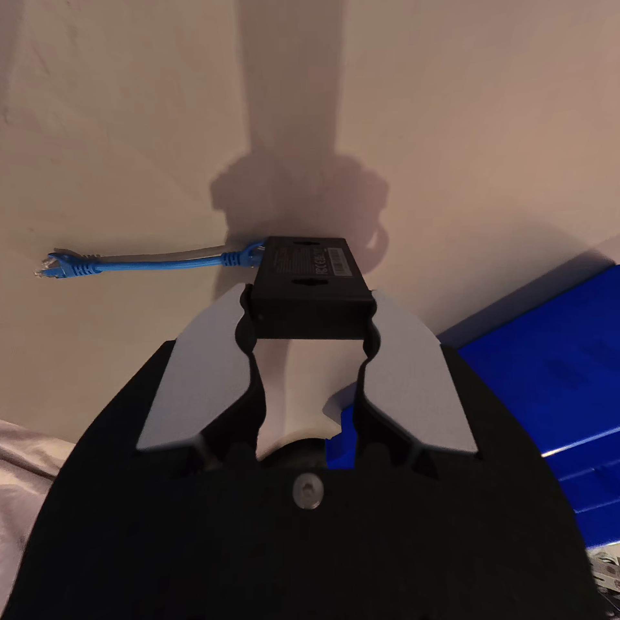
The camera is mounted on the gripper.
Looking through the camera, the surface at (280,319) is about 11.7 cm away.
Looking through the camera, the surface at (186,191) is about 16.1 cm away.
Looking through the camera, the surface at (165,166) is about 15.3 cm away.
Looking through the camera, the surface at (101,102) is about 13.6 cm away.
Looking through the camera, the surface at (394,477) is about 5.1 cm away.
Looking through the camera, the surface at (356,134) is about 14.9 cm away.
